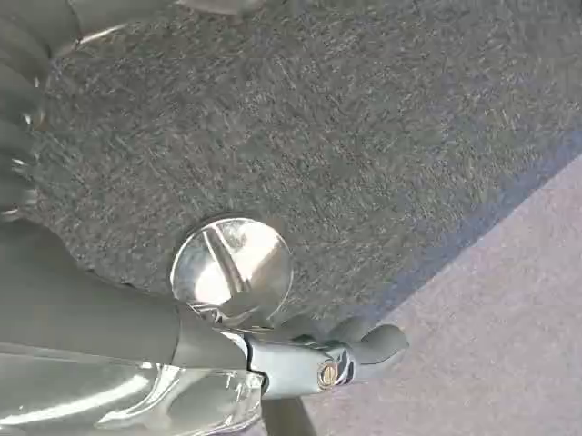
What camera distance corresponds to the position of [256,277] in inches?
50.63

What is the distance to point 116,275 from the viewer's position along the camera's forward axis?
111.5 cm

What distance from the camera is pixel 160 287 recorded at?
1.17 meters

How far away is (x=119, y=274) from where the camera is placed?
3.671ft

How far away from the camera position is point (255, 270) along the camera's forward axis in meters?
1.28

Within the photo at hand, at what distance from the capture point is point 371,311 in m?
1.49
